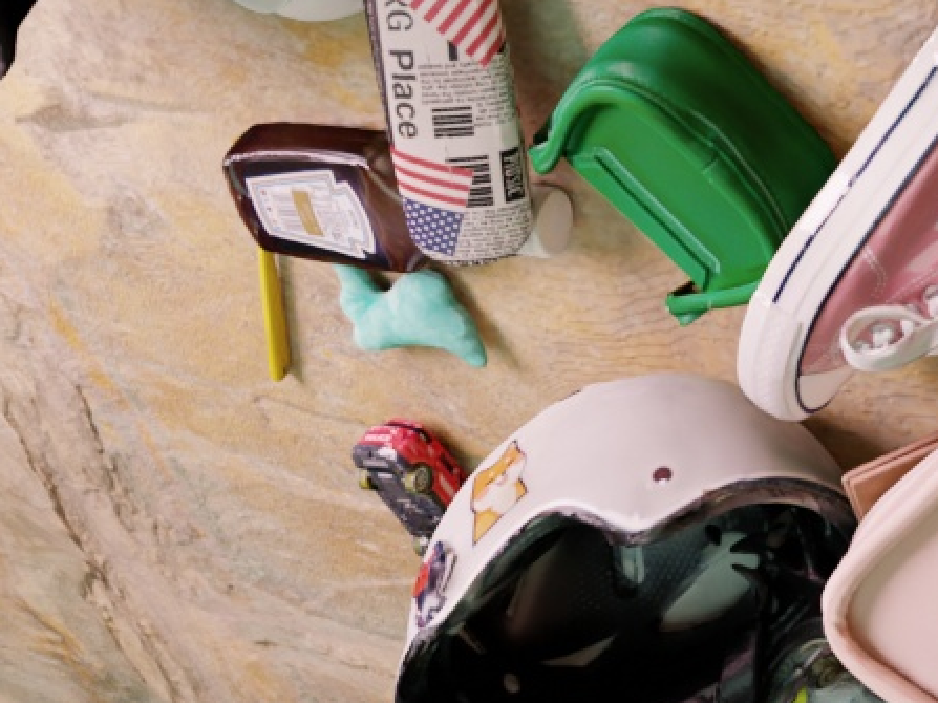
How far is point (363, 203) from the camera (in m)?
0.985
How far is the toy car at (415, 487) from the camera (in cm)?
119.6
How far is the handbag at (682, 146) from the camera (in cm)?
88.0
